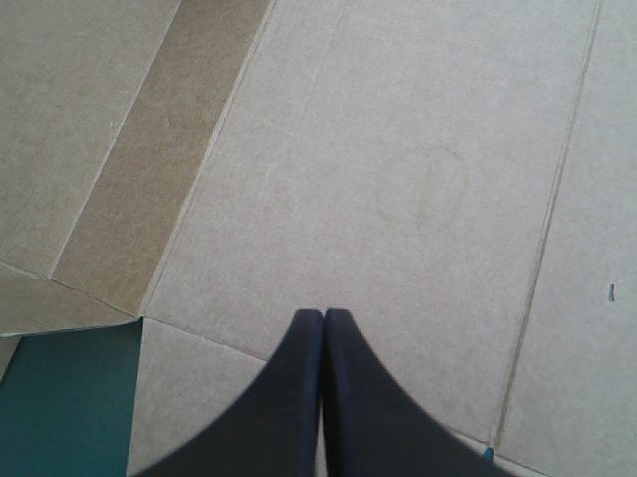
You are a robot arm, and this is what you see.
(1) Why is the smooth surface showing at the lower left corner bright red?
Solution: The surface at the lower left corner isn't bright red; it is dark teal.
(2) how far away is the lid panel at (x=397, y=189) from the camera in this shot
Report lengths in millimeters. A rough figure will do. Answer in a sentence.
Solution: That's 270 millimetres.
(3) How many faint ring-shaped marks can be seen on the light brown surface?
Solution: One
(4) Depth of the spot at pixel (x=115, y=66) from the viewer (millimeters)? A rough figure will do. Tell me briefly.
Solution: Roughly 361 millimetres from the viewpoint.
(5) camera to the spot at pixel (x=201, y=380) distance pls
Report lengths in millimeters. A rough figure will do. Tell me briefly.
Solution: 251 millimetres from the camera.
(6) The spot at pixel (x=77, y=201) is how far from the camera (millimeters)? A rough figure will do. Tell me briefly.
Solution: Roughly 331 millimetres.
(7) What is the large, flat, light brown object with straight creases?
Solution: A piece of folded cardboard
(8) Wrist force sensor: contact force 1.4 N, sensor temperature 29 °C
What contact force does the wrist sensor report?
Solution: The wrist sensor reports a contact force of 1.4 N.
